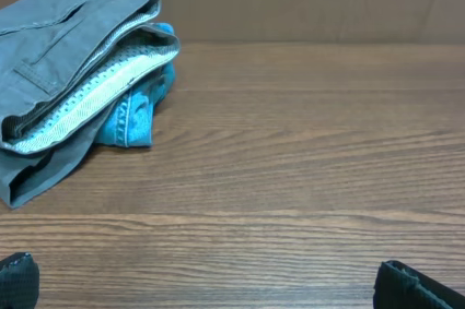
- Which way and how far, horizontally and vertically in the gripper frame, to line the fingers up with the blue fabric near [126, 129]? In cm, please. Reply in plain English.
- Go 8.5 centimetres to the left and 7.0 centimetres down.
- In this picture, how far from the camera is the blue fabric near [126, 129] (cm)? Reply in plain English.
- Looks like 36.3 centimetres.
